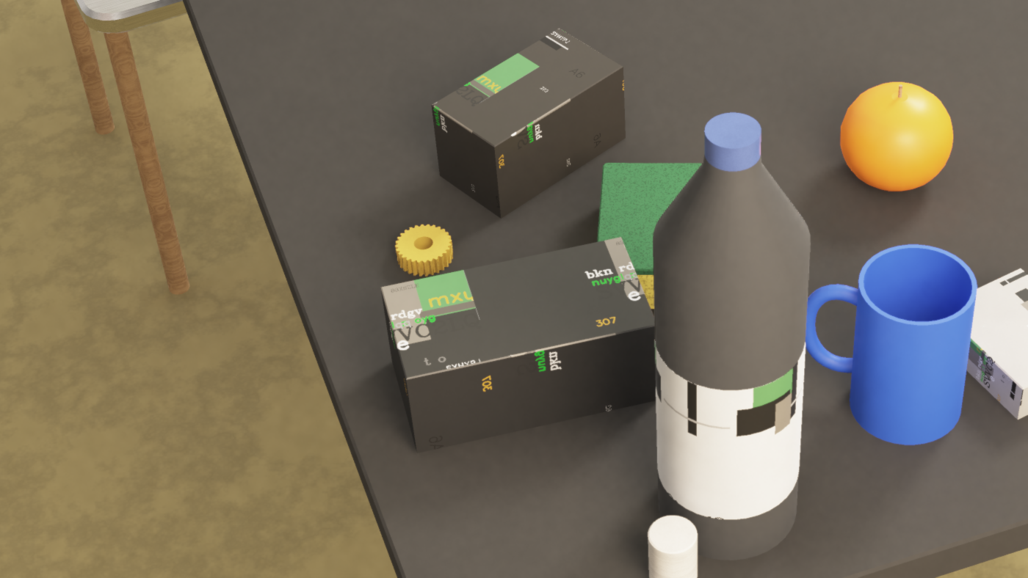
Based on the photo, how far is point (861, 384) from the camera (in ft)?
4.266

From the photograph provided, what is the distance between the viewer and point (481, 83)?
149.9 centimetres

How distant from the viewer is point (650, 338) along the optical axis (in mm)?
1309

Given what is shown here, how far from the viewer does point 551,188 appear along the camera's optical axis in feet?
4.974

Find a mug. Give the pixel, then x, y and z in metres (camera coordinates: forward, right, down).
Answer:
(901, 353), at (1.254, 0.242, 0.041)

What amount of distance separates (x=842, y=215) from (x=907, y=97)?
0.320 feet

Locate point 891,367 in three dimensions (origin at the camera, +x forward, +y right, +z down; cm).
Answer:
(126.6, 23.8, 4.9)

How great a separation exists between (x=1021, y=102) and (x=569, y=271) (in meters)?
0.435

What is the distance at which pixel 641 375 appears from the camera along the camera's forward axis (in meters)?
1.331

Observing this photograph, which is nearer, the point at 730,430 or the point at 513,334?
the point at 730,430

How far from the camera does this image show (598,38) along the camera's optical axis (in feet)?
5.406

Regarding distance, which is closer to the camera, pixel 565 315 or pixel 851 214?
pixel 565 315

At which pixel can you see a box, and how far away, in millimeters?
(1002, 341), 1329 millimeters

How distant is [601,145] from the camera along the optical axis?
153.6 centimetres

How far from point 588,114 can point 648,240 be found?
0.463 feet

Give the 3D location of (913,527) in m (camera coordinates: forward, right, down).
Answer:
(1.261, 0.251, 0.150)

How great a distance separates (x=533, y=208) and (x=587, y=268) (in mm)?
167

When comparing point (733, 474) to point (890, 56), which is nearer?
point (733, 474)

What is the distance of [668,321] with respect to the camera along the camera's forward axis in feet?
3.718
